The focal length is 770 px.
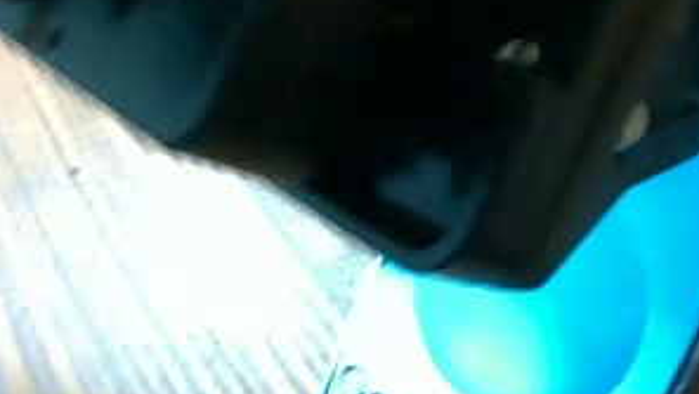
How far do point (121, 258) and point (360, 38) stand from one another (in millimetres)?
196

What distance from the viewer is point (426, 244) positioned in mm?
70

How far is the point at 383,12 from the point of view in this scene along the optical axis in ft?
0.23

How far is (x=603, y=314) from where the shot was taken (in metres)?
0.15

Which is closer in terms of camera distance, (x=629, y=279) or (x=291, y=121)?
(x=291, y=121)

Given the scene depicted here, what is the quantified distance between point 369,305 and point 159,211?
8.6 centimetres

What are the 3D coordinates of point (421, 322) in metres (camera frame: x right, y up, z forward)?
(0.016, -0.028, 0.173)

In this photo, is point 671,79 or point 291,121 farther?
point 671,79

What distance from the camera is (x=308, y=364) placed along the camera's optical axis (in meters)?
0.20

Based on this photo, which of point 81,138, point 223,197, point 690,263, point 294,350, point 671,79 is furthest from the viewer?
point 81,138

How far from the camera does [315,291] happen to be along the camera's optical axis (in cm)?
19.8

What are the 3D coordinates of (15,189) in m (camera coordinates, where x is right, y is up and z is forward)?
(-0.126, 0.003, 0.291)

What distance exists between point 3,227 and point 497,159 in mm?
268

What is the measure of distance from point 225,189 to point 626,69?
0.17 meters

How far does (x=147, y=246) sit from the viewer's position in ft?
0.79

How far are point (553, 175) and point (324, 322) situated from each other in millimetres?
133

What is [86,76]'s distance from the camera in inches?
3.01

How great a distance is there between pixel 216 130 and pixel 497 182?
25 millimetres

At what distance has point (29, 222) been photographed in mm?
282

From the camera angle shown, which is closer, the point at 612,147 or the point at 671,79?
the point at 612,147

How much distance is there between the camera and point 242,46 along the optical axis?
62 mm

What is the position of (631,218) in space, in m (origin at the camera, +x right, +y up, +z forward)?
(0.054, -0.004, 0.144)

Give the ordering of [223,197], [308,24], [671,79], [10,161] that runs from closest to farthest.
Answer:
1. [308,24]
2. [671,79]
3. [223,197]
4. [10,161]
